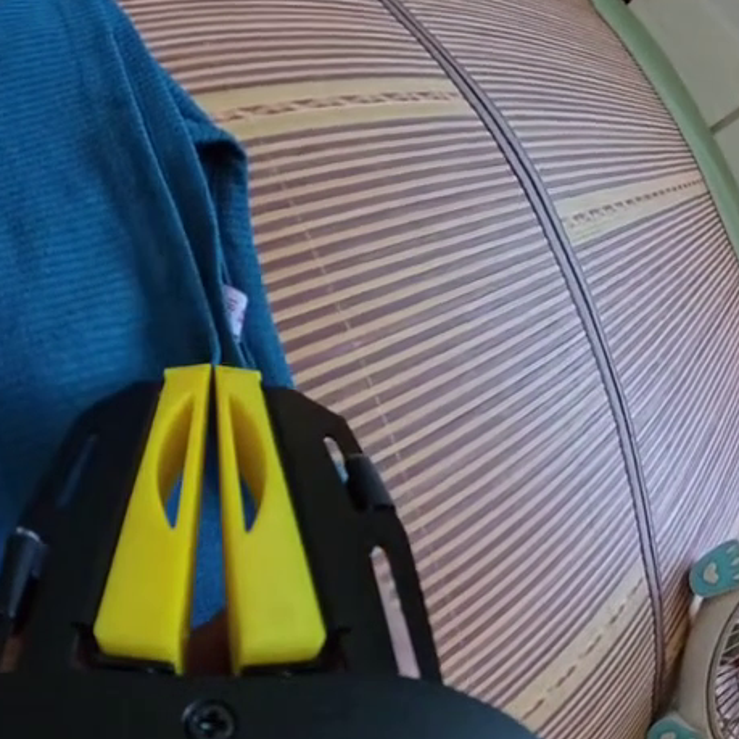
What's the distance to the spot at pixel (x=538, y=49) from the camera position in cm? about 82.4 cm
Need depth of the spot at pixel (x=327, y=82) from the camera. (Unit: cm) about 48.5 cm
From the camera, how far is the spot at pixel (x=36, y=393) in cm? about 26.1 cm
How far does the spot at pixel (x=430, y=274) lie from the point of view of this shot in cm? about 48.2 cm
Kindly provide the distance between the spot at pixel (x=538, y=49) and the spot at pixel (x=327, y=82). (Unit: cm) about 63.8 cm
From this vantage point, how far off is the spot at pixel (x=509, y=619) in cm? about 45.7 cm
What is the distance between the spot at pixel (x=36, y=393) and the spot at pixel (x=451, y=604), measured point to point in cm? about 42.0 cm
